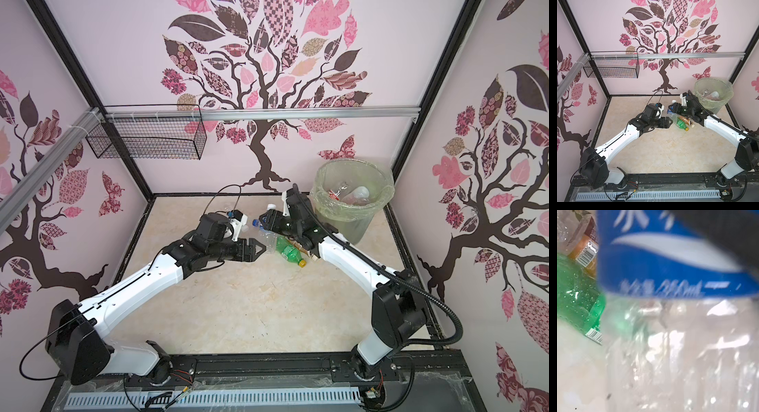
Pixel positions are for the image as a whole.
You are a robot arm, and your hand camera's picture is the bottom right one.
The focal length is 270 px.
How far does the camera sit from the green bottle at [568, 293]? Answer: about 0.268 meters
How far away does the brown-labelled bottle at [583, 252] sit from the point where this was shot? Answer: about 0.288 meters
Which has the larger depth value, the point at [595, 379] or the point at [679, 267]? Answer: the point at [595, 379]
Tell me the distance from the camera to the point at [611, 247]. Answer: about 0.082 meters
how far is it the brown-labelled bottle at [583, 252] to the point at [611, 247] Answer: about 0.220 meters
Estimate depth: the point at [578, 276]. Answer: about 0.281 meters
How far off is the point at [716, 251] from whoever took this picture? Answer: about 0.072 meters
